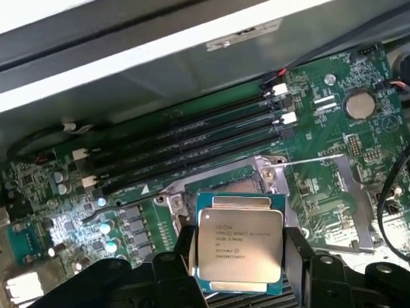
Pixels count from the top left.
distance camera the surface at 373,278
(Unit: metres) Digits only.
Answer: 0.094
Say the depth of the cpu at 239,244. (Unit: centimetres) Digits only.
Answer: 13.8
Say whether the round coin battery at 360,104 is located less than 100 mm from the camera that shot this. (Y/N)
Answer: N
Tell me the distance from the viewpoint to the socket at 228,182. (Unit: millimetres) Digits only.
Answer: 225
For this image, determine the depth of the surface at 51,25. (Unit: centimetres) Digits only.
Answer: 7.7
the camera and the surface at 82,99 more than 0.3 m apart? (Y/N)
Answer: N
